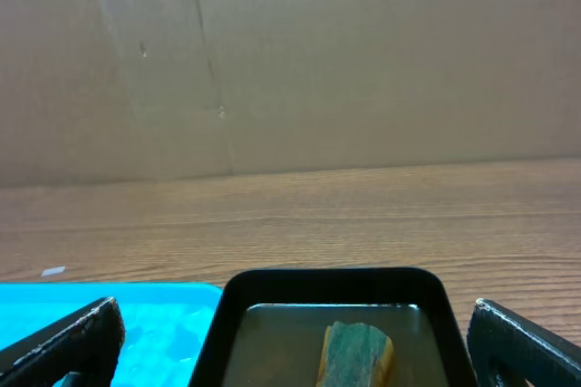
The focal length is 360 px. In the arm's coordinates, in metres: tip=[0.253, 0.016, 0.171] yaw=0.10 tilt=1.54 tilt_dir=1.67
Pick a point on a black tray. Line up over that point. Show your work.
Black tray: at (330, 287)
Spot straight below the gripper: below the image
Gap right in the image ~ 0.018 m
Gap up in the image ~ 0.192 m
Image right, in the arm's axes = (cos(yaw), sin(yaw)) = (cos(0.10), sin(0.10)) = (0.995, 0.100)
Image up, in the arm's axes = (-sin(yaw), cos(yaw)) = (-0.100, 0.995)
Move = gap right * image right + gap up * image up = 0.018 * (0.995, 0.100) + 0.192 * (-0.100, 0.995) = (-0.001, 0.193) m
Goal = tip + move = (0.253, 0.016) + (-0.001, 0.193) = (0.252, 0.209) m
Distance to move = sqrt((-0.001)**2 + 0.193**2) = 0.193 m
Lined up already (within 0.02 m)? 0.193 >= 0.02, so no
